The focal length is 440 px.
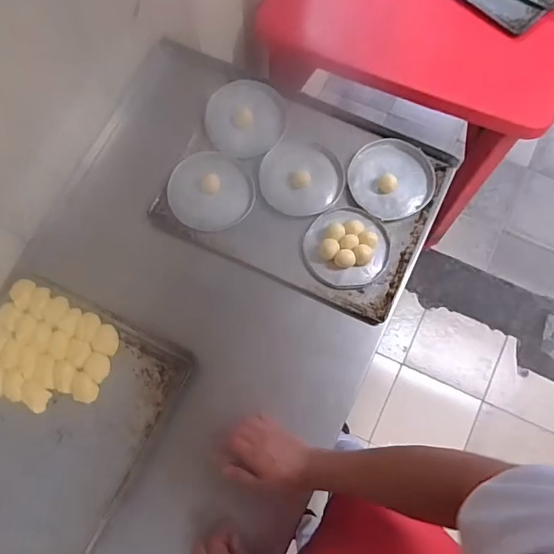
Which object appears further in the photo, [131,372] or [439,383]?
[439,383]

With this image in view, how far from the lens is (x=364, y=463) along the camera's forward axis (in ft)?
1.89

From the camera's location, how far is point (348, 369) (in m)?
0.72

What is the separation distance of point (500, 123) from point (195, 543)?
3.657 feet

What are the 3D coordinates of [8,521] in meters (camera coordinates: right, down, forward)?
(-0.415, 0.380, 0.609)

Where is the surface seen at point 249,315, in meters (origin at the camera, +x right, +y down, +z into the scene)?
(-0.051, 0.074, 0.755)

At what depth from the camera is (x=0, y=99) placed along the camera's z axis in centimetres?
61.7

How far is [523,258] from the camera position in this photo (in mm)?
1722

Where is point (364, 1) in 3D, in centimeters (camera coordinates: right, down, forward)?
(21.6, -68.1, 121.8)

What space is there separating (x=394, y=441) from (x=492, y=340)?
0.50 m

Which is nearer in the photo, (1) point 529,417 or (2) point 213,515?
(2) point 213,515

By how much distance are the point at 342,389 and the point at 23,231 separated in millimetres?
598

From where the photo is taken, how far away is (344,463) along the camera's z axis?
1.946ft

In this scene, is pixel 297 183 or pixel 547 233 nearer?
pixel 297 183

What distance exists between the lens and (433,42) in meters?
1.20

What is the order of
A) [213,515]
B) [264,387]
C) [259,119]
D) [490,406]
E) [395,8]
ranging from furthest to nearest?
[490,406], [395,8], [259,119], [264,387], [213,515]

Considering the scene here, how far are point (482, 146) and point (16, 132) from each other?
1.09 meters

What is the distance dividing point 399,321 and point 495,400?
0.42 meters

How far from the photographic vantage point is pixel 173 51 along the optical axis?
2.857ft

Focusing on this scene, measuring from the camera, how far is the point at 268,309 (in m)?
0.75

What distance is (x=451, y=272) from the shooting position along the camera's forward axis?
5.465 feet

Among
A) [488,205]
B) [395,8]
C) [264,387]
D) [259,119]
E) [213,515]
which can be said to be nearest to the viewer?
[213,515]

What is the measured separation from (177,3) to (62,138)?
36.3 centimetres
